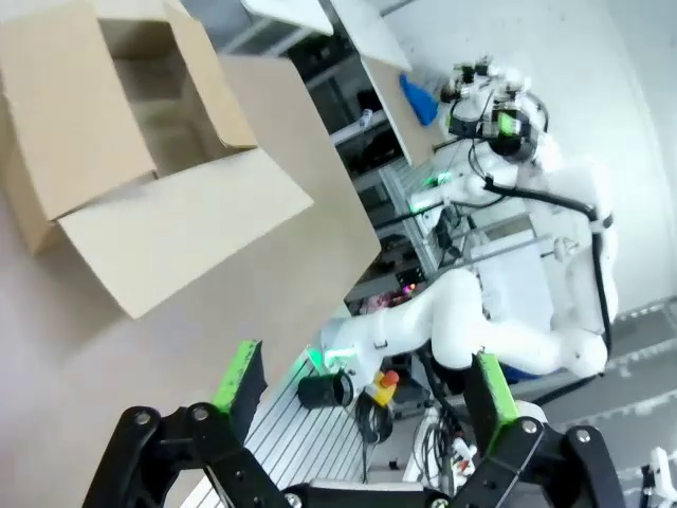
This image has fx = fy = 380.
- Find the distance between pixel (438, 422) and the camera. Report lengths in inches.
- Estimated at 43.0 in.
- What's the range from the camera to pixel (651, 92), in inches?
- 88.3 in.
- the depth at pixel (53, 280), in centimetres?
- I'd estimate 34.7 cm.
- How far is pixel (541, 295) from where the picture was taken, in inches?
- Roughly 72.3 in.
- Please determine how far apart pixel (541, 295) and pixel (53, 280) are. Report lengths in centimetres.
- It's about 204.5 cm.
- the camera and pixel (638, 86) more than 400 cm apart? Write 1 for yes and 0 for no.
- 0
